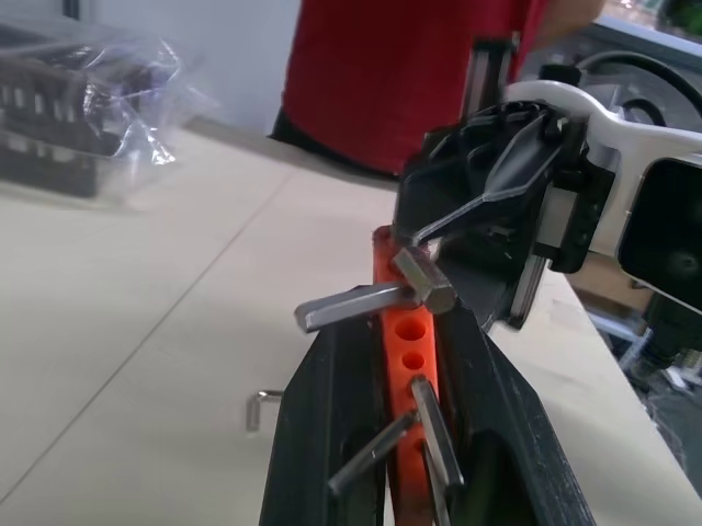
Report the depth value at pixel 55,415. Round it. 21 cm.
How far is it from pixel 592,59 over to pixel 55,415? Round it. 31 cm.
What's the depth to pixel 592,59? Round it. 20 cm.
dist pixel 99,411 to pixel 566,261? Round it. 23 cm.
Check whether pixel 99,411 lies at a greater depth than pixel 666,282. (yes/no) Yes.
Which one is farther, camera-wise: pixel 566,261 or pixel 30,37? Pixel 30,37.
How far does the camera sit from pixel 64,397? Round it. 22 cm.
